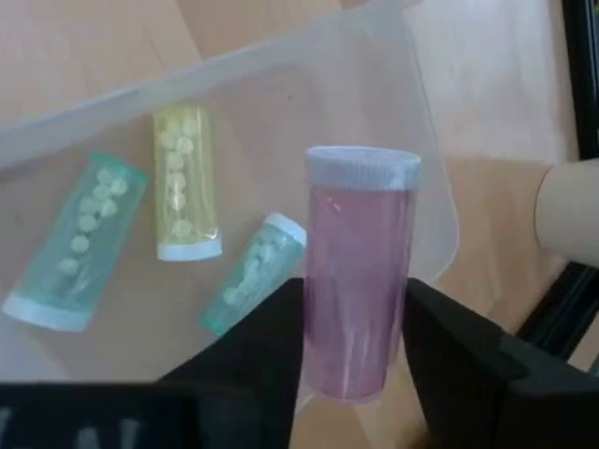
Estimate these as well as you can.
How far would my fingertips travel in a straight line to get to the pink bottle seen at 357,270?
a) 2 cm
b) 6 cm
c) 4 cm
a)
